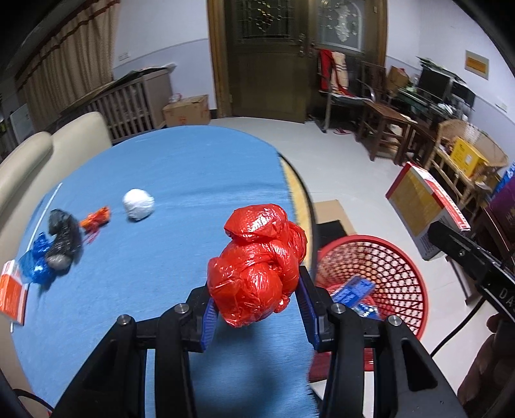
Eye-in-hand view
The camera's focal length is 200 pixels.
The white paper ball would end up on which side, right or left, if the picture were turned through 180°?
=> right
If the white paper ball were shoved to the right across the picture, would it head toward the middle or the edge?
=> the middle
